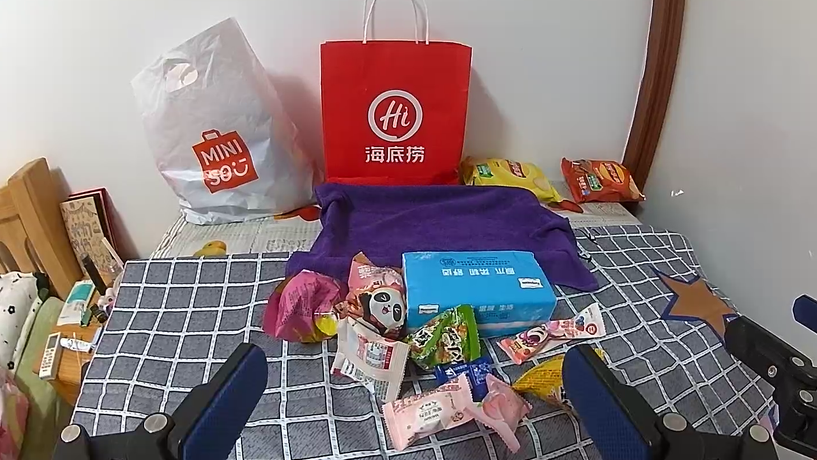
Sliding the red paper bag @ x=394, y=98 over to the blue box @ x=507, y=288 would move it in the image in this vertical direction: down.
toward the blue box @ x=507, y=288, the camera-relative depth direction for the red paper bag @ x=394, y=98: closer
To reach the panda packet @ x=375, y=298, the blue box @ x=507, y=288 would have to move horizontally in the image, toward the left.
Toward the red paper bag @ x=394, y=98, the green packet @ x=449, y=337 must move in the image in this vertical direction: up.
With the red paper bag @ x=394, y=98 as reference, camera depth of the green packet @ x=449, y=337: closer.
Pushing the panda packet @ x=375, y=298 to the red paper bag @ x=394, y=98 moves it, in depth from the camera, farther
